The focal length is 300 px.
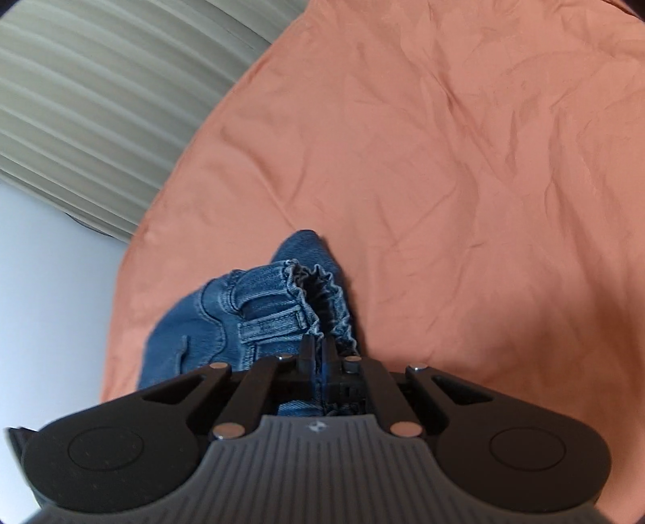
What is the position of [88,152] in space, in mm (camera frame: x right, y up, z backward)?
(-1098, 571, -1038)

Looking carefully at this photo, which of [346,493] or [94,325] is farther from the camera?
[94,325]

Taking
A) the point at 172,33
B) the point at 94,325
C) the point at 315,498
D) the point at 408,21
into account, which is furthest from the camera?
the point at 94,325

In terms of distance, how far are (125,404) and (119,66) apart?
1.43 metres

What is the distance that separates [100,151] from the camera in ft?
3.48

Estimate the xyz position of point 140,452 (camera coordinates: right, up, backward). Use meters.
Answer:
(-0.036, -0.036, -0.044)

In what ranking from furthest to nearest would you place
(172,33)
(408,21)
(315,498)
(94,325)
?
1. (94,325)
2. (172,33)
3. (408,21)
4. (315,498)

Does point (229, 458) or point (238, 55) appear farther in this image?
point (238, 55)

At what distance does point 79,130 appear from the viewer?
0.94 metres

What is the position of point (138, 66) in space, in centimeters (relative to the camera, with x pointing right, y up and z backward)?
(-75.1, 86.1, -86.3)

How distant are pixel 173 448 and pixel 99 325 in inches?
59.84

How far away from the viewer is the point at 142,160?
1.17 meters

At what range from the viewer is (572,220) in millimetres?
115

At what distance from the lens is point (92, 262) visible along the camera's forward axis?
127.0 centimetres

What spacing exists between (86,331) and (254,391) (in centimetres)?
149.3

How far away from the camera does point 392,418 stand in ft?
0.20

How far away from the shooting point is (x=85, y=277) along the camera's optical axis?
1.20 metres

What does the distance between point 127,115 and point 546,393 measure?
1509mm

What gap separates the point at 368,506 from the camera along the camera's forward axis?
1.45 inches

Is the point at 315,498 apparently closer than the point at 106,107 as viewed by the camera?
Yes

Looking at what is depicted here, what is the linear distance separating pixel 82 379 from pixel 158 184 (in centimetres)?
99.5

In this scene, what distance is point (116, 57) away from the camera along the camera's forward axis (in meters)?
0.79

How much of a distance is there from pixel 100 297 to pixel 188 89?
107.8cm
